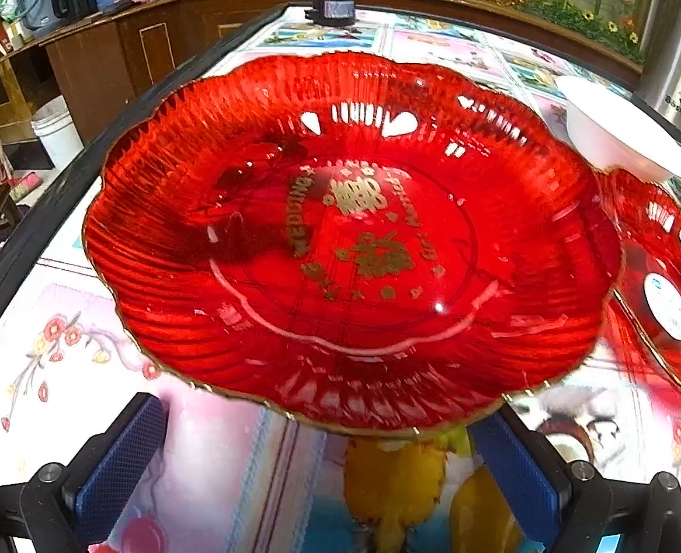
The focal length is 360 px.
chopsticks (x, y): can't see any chopsticks
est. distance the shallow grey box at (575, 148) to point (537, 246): not in this picture
viewer distance to the large red scalloped plate at (350, 239): 156 mm
point (441, 54) distance from viewpoint: 342 mm
